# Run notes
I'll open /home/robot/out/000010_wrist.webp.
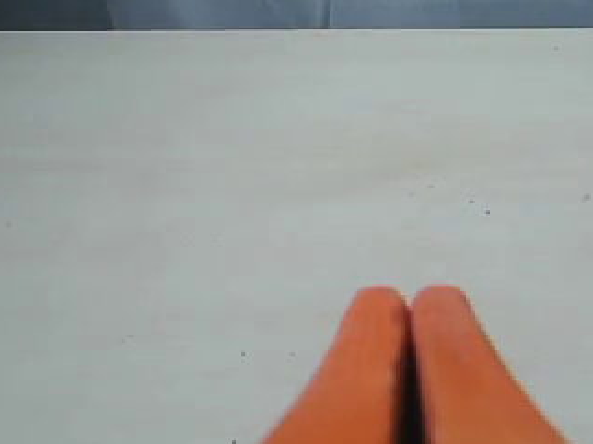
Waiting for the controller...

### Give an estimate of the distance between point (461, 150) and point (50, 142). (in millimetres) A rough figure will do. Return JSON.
{"result_mm": 251}

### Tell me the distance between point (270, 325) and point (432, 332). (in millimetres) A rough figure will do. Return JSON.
{"result_mm": 318}

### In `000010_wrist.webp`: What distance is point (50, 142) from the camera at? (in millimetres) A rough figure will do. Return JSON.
{"result_mm": 577}

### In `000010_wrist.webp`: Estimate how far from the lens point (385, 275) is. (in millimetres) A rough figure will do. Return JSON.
{"result_mm": 437}

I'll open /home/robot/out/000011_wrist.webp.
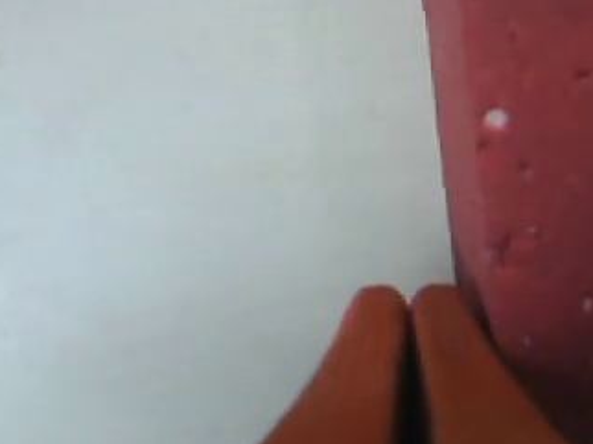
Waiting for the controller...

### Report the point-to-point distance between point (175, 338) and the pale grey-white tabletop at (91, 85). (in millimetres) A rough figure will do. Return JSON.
{"result_mm": 43}

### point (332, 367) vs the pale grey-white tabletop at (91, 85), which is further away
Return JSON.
{"result": "pale grey-white tabletop at (91, 85)"}

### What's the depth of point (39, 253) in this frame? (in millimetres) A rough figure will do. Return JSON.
{"result_mm": 152}

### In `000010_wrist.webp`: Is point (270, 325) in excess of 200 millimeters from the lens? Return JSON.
{"result": true}

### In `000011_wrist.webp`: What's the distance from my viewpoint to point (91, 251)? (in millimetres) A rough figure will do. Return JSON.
{"result_mm": 152}

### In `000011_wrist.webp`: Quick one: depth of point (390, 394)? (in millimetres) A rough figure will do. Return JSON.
{"result_mm": 91}

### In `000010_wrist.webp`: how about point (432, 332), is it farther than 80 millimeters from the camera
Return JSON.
{"result": true}

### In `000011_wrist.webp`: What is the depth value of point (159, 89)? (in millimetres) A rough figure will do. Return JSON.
{"result_mm": 149}

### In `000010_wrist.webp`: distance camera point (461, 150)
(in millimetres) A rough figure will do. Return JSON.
{"result_mm": 526}

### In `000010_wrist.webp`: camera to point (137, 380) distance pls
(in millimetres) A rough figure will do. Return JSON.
{"result_mm": 399}

